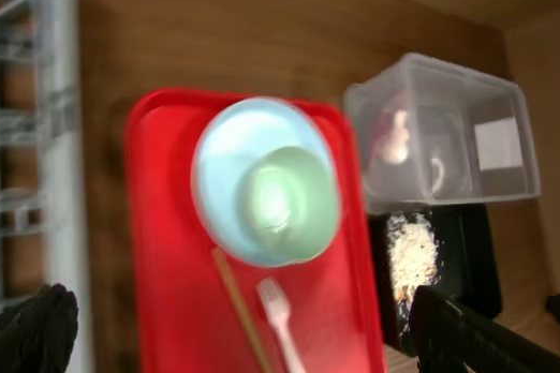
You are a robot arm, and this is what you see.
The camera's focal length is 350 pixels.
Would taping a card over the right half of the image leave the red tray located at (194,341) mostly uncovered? yes
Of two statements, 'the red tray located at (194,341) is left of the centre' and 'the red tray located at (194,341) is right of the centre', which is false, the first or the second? the second
